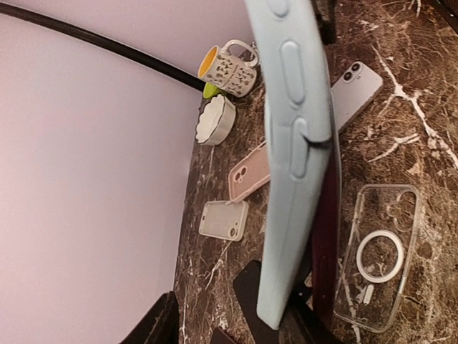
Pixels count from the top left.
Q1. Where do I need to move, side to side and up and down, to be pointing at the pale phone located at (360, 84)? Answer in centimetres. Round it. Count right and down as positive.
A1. 18, -8

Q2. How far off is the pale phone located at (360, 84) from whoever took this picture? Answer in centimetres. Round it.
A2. 29

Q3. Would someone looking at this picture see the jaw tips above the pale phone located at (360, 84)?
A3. no

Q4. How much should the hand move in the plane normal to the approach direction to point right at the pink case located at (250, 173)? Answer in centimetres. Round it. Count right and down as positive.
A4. 5, 9

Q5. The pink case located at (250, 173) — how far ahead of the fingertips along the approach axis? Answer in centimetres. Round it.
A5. 34

